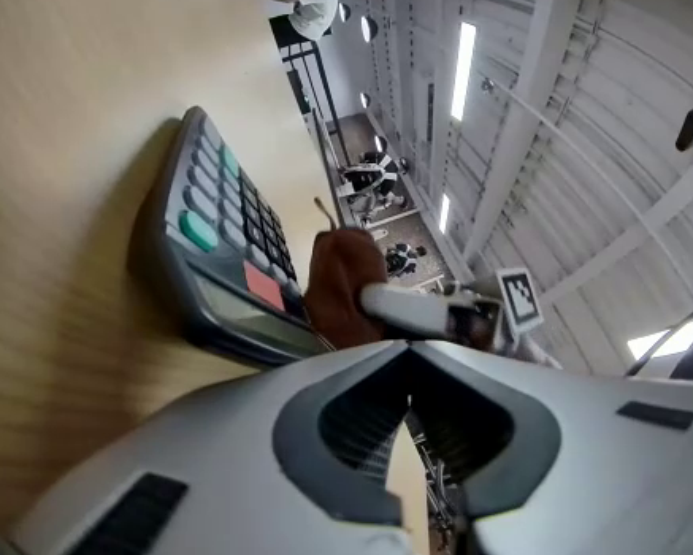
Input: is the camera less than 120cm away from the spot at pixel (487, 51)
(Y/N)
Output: N
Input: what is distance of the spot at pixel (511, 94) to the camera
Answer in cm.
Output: around 151.4cm
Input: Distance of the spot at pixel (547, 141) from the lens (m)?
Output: around 1.711m
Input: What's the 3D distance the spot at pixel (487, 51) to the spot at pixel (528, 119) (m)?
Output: around 1.174m
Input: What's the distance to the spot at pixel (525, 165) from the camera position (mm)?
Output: around 2223mm
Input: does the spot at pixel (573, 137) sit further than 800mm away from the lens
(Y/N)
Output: Y
